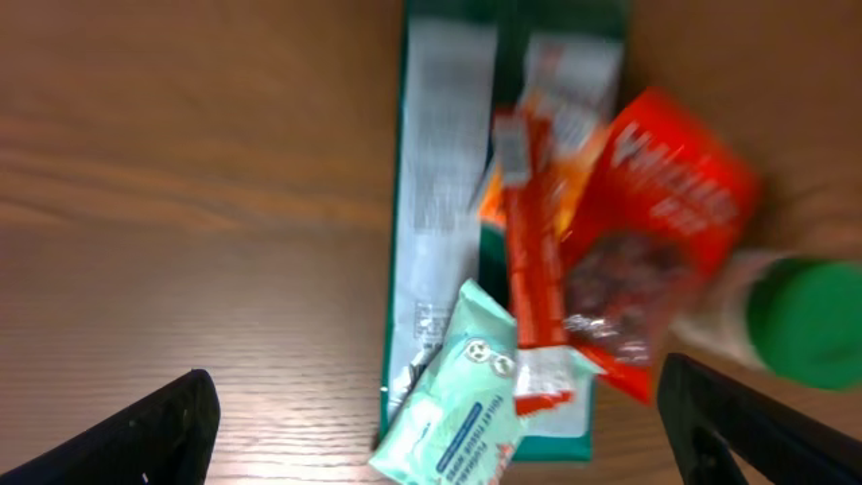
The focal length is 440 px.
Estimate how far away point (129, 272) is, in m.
0.248
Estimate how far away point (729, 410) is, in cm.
7.1
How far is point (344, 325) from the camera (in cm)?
26.7
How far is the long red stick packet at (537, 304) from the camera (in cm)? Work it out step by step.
Actual size: about 15.3 cm
Edge pixels: (521, 113), (546, 408)
Size in the image = sqrt((546 - 521)^2 + (408 - 113)^2) = 296 px
Depth = focal length * actual size / size in the image = 440 * 15.3 / 296 = 22.7 cm
